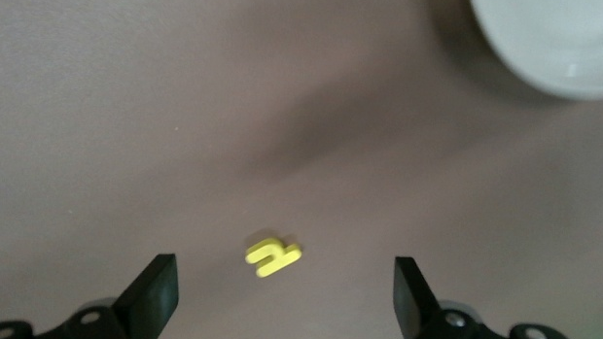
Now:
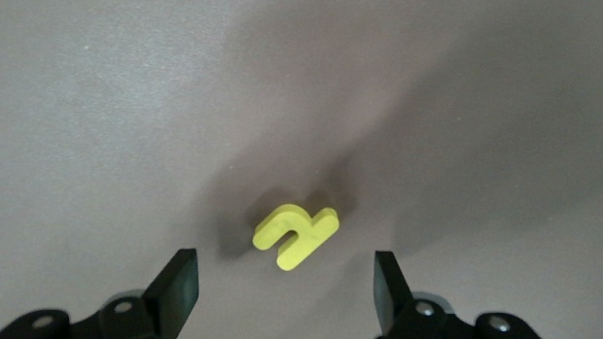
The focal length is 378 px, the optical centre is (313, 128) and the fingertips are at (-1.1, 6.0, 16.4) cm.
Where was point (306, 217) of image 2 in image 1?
[281, 248]
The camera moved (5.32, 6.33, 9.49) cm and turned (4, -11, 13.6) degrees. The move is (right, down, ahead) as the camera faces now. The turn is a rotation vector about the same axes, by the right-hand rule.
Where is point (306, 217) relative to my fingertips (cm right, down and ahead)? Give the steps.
Match in image 1: (281, 248)
Lens distortion: small
With the camera's turn undone = (281, 248) rotated by (-4, 11, -13.6) degrees = (387, 274)
Disparity in x = 387 - 306 = 81 px
Pixels from centre = 387 - 313 = 74 px
Depth = (focal length * move right - pixels from centre * move ahead) / disparity = (378 * 5.32 - 74 * 9.49) / 81 = (2010.96 - 702.26) / 81 = 1308.7 / 81 = 16.2 cm
Right of the camera = (x - centre x) * depth / focal length = (306 - 313) * 16.2 / 378 = -0.3 cm
Down from the camera = (y - centre y) * depth / focal length = (217 - 128) * 16.2 / 378 = 3.8 cm
From the fingertips = (right, down, depth) - fingertips = (-0.3, 3.8, 16.2) - (-1.1, 6.0, 16.4) = (0.8, -2.2, -0.2) cm
Between the fingers? no
